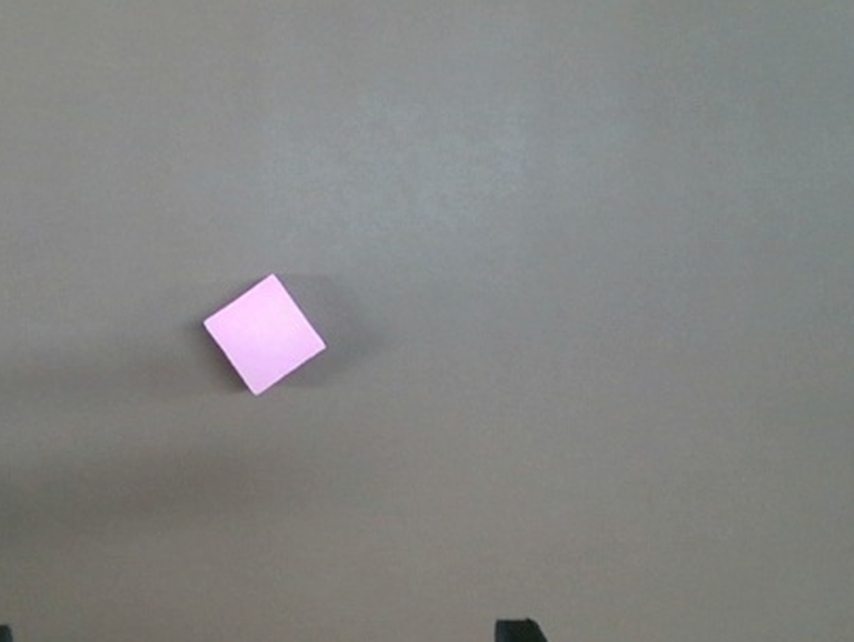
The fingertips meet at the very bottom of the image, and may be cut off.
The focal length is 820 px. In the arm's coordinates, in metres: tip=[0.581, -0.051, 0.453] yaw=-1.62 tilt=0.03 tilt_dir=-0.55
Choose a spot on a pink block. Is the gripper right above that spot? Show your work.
Pink block: pixel (268, 337)
Going straight down, the gripper lands at: (281, 373)
Offset right in the picture ≈ -0.008 m
Offset up in the picture ≈ 0.025 m
Picture right, in the arm's axes = (cos(yaw), sin(yaw)) = (cos(-1.62), sin(-1.62)) = (-0.049, -0.999)
Picture up, in the arm's axes = (-sin(yaw), cos(yaw)) = (0.999, -0.049)
Move = offset right * picture right + offset up * picture up = -0.008 * (-0.049, -0.999) + 0.025 * (0.999, -0.049) = (0.025, 0.007) m
Target = tip + move = (0.581, -0.051) + (0.025, 0.007) = (0.606, -0.044) m
Distance to move = sqrt(0.025^2 + 0.007^2) = 0.026 m
Lined up (within 0.02 m)? 0.026 >= 0.02, so no
